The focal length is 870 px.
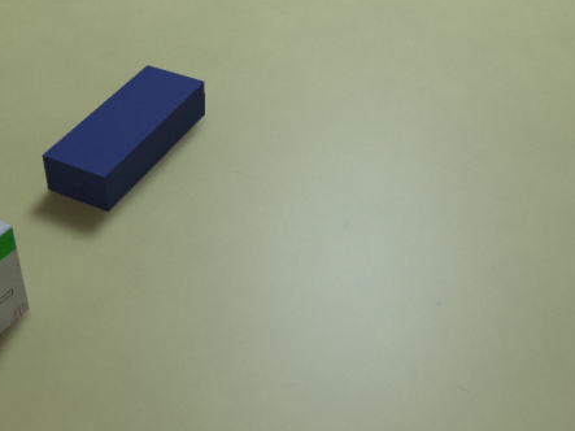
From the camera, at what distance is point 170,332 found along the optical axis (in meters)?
0.42

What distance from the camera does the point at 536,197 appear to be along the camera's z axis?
0.52m

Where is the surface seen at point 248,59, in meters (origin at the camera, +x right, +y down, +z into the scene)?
(-0.028, -0.112, 0.623)

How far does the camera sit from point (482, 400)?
402 millimetres

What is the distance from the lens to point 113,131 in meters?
0.51

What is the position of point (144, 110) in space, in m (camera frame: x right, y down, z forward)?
(-0.087, -0.064, 0.523)

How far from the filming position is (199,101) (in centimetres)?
55.3

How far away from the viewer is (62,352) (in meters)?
0.41

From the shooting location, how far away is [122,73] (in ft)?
1.98

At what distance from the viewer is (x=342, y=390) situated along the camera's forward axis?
40.2cm

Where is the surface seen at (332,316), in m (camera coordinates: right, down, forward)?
(0.022, 0.050, 0.437)

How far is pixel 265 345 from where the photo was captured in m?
0.42
